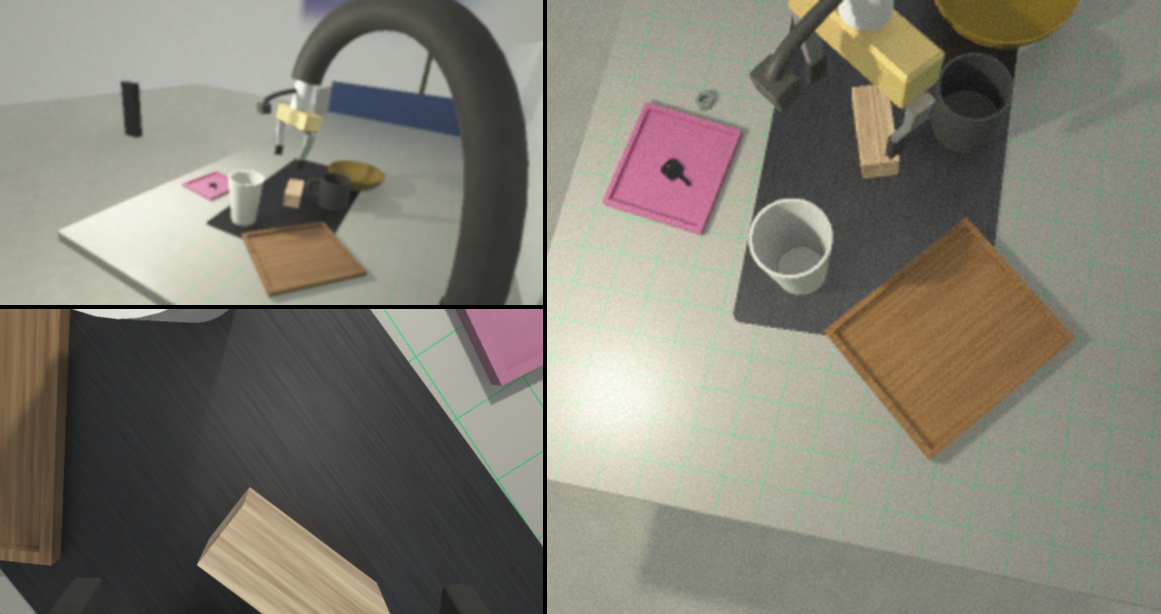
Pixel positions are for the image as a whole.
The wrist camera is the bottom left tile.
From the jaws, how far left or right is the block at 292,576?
11 mm right
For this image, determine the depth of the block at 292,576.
roughly 223 mm
